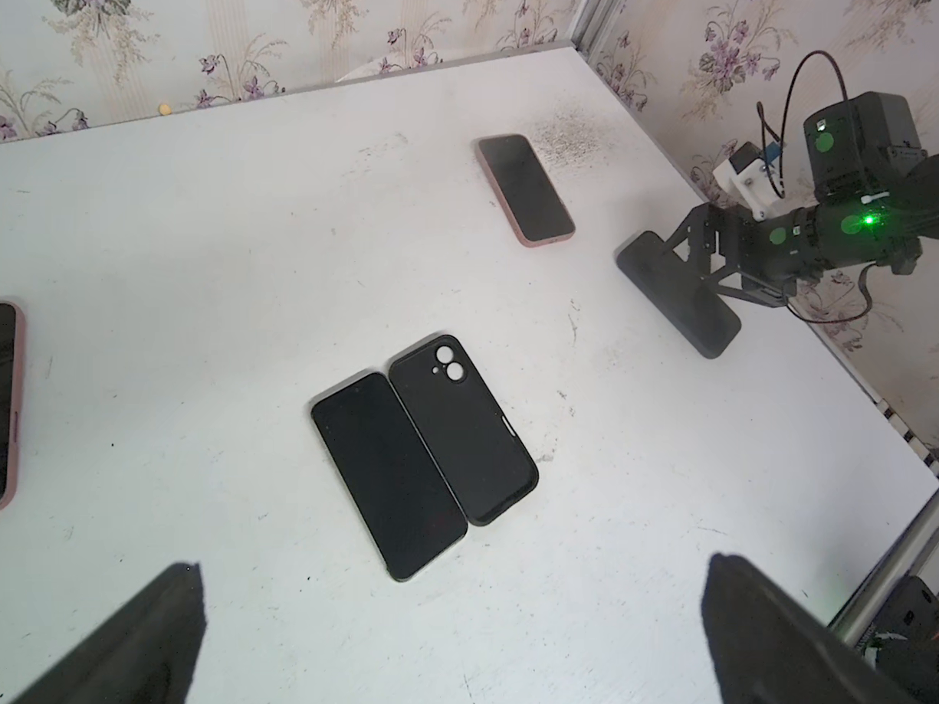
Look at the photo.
Query: Measure the width of the phone case seen at <480, 456> from the image.
Result: 73 millimeters
Query: How wide does the hand have to open to take the black rectangle seen at <379, 452>?
Result: 68 millimeters
